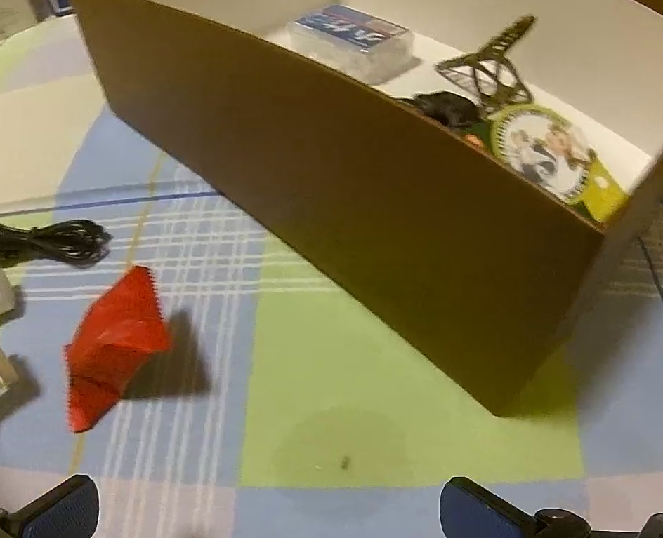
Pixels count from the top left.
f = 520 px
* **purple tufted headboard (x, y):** not visible
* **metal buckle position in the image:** metal buckle not visible
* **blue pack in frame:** 1
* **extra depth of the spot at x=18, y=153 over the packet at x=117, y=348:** 0.154 metres
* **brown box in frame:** 1
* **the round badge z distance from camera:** 0.279 metres
